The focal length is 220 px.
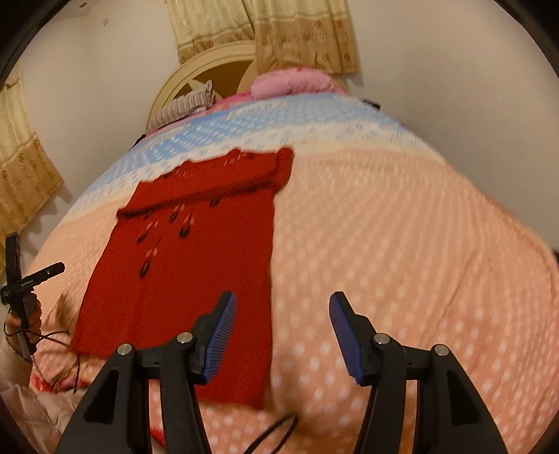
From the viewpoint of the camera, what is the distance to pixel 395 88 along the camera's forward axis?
1400 mm

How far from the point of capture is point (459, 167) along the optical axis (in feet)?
3.44

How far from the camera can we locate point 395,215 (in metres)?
0.28

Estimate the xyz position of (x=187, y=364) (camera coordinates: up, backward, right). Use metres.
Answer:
(-0.046, -0.065, -0.035)

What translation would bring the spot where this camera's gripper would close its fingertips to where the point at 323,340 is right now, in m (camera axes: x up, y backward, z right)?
(-0.056, -0.052, 0.037)

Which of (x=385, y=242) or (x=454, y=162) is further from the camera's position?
(x=454, y=162)

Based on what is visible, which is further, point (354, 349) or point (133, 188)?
point (133, 188)

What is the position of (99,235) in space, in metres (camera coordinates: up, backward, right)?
(0.014, -0.412, -0.477)

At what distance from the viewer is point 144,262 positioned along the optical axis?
292 mm

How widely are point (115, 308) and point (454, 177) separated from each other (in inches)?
26.41

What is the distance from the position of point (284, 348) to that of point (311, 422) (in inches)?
3.01

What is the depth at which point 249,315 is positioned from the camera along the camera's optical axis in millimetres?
208

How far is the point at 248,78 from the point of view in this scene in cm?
142.4

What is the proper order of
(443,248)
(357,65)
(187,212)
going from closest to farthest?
1. (443,248)
2. (187,212)
3. (357,65)

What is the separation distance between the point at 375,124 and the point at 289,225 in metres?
0.55

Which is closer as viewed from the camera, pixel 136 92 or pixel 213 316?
pixel 213 316

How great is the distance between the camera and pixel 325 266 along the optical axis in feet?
0.77

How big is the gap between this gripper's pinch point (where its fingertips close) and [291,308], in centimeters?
8.6

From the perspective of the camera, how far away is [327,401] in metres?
0.14

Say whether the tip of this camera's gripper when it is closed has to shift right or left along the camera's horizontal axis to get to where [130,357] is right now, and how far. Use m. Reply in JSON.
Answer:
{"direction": "left", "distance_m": 0.060}

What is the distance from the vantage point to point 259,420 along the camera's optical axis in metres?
0.14

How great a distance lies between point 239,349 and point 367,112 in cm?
89.8

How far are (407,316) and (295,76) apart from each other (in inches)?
58.07

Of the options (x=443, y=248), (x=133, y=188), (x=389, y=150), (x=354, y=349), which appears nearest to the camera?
(x=354, y=349)

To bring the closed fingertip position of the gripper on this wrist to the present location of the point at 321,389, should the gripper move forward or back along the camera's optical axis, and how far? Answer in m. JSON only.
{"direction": "forward", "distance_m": 0.021}

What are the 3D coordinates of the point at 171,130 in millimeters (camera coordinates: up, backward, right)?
(733, -1154, -737)

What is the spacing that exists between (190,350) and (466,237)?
1.139ft
